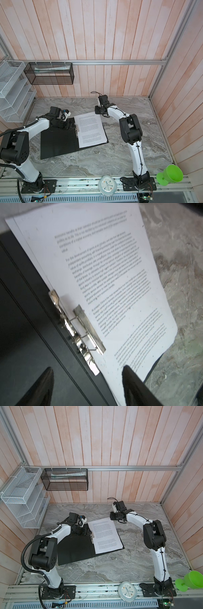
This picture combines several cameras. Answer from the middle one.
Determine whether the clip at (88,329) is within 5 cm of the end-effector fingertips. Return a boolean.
False
